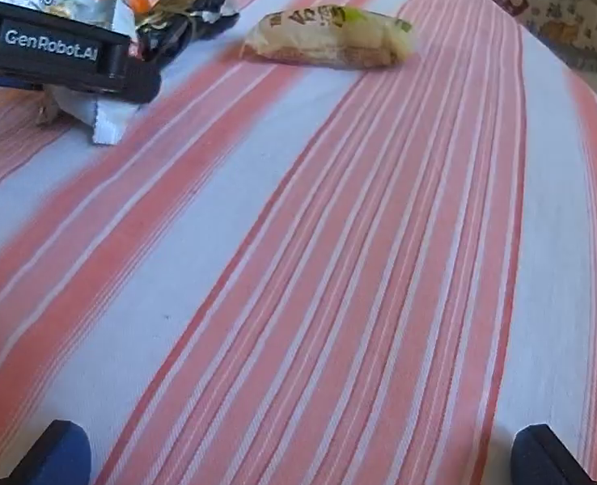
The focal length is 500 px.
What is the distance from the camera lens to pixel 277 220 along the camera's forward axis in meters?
0.170

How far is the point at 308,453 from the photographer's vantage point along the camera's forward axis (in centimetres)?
11.2

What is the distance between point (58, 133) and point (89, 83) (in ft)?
0.246

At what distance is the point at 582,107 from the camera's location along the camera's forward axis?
236mm

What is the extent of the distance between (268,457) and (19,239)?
123 millimetres

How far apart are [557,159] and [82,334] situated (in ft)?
0.644

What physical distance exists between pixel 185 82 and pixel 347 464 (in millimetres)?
203

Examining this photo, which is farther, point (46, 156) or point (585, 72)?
point (585, 72)

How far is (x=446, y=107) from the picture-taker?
22.5 centimetres

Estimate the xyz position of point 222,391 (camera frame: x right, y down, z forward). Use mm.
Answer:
(-20, 38, 124)

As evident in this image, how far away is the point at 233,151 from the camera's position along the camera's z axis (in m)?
0.200

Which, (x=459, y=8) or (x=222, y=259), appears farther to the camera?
(x=459, y=8)

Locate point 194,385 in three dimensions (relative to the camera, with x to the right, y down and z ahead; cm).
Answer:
(-2.7, 3.7, 12.5)

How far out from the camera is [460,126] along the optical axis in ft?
0.699

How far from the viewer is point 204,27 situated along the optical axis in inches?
10.43

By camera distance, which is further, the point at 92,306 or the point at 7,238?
the point at 7,238

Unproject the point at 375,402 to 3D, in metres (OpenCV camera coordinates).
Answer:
(0.020, 0.040, 0.121)

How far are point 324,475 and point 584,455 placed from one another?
0.069 meters

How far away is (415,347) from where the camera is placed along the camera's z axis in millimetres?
133

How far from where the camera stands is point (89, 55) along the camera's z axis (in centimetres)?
14.8

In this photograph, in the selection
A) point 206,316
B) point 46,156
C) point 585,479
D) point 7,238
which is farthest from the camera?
point 46,156

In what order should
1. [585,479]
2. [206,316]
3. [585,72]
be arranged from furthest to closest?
1. [585,72]
2. [206,316]
3. [585,479]

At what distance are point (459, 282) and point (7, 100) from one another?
246 millimetres
